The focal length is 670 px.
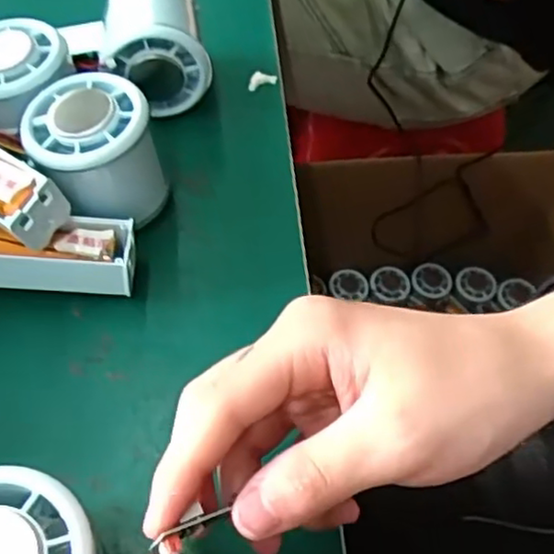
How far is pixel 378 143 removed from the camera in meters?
0.88

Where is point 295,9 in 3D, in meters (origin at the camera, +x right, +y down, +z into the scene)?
(0.018, -0.270, 0.679)

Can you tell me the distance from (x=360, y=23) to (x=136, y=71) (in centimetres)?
40.9

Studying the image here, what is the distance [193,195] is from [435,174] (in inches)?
20.37

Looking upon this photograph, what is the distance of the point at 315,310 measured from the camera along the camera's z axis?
0.718 feet

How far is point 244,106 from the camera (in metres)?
0.40

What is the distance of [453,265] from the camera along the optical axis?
0.99 metres

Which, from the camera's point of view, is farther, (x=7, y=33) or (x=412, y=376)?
(x=7, y=33)

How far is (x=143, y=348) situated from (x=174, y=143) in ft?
0.41

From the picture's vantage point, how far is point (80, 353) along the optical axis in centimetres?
29.9

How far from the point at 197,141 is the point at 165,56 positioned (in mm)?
49

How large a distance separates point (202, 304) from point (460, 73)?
19.56 inches

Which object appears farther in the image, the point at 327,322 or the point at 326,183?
the point at 326,183

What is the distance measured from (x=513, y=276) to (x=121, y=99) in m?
0.78

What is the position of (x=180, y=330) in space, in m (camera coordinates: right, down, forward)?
(-0.045, 0.025, 0.309)

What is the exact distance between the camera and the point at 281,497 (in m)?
0.20

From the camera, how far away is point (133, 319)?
1.015ft

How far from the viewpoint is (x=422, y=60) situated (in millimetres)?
699

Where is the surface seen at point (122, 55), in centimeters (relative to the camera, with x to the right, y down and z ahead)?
(-8.1, -11.5, 34.9)

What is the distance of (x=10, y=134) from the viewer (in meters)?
0.33

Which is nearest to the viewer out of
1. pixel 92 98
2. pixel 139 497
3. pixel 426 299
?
pixel 139 497

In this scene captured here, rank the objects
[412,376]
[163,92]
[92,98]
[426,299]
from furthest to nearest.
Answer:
[426,299] → [163,92] → [92,98] → [412,376]

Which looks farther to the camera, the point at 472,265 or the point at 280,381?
the point at 472,265
